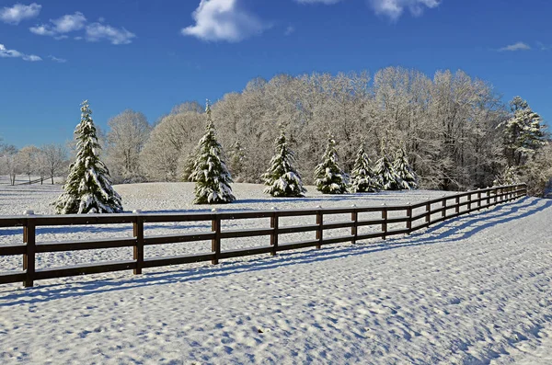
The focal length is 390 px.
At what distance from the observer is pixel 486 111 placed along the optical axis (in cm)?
4784

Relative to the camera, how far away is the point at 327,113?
47781 mm

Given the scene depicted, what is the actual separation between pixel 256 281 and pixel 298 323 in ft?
6.96

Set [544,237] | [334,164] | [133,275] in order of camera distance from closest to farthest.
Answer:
[133,275] → [544,237] → [334,164]

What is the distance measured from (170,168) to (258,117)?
48.5ft

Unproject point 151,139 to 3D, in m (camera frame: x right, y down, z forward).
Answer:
(-19.16, -6.65, 60.06)

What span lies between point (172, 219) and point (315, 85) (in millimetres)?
46200

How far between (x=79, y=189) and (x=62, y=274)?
14.9 m

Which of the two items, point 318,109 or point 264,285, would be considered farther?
point 318,109

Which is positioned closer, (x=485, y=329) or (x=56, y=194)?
(x=485, y=329)

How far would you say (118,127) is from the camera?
63.2 meters

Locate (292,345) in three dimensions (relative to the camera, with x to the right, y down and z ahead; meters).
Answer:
(0.19, 1.92, 4.62)

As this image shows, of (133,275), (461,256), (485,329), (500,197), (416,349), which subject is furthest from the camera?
(500,197)

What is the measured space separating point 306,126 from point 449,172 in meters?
18.4

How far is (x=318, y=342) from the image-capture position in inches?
188

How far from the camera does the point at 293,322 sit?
525 centimetres

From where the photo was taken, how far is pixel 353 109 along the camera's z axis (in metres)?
47.5

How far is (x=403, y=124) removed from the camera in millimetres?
46750

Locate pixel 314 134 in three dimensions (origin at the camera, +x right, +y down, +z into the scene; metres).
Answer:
(4.70, -5.89, 48.09)

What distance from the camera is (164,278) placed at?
288 inches

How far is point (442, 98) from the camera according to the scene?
1870 inches

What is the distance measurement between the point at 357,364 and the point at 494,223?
651 inches
